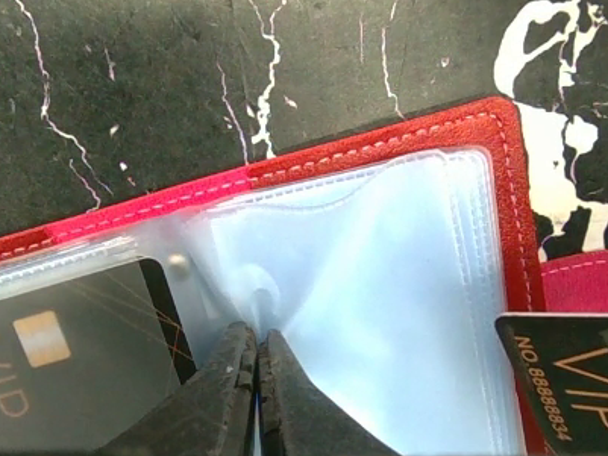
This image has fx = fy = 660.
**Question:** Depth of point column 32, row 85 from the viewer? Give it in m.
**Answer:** 0.128 m.

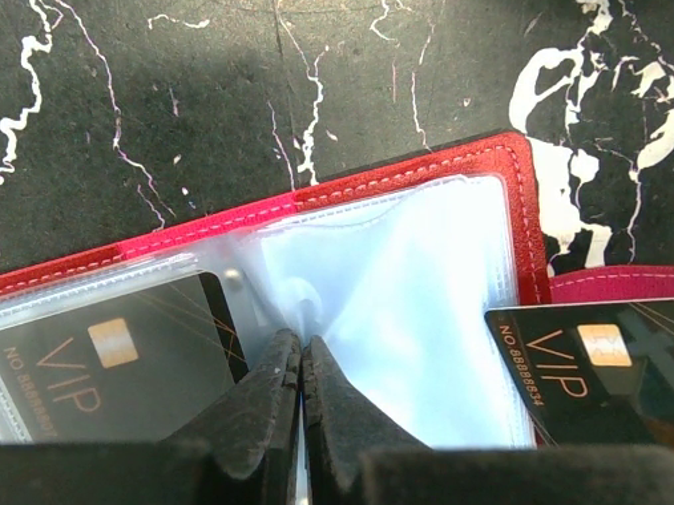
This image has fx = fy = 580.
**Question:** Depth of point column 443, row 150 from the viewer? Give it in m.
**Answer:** 0.142 m.

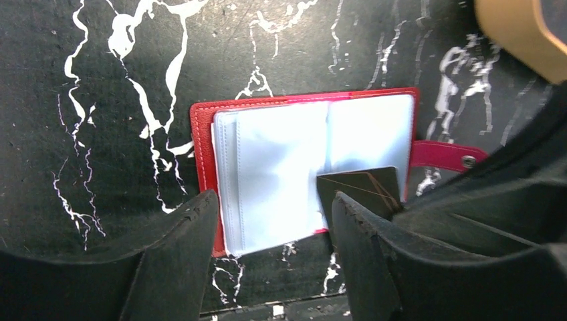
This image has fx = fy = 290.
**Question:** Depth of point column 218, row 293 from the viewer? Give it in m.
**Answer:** 0.214 m.

